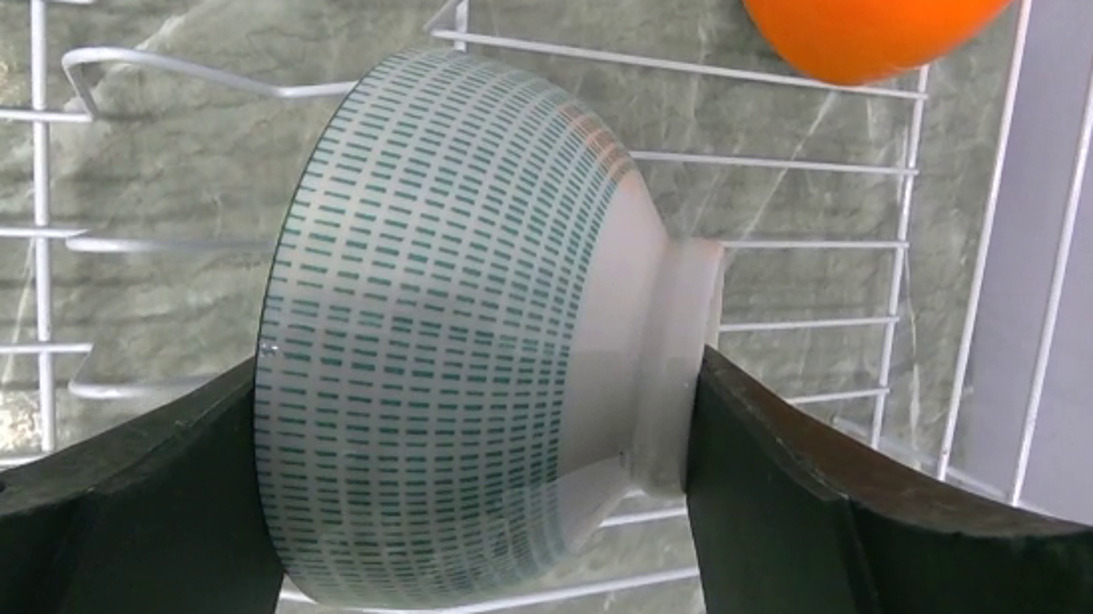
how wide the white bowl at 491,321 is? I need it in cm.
roughly 6.7 cm
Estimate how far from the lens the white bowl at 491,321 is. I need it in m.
roughly 0.111 m
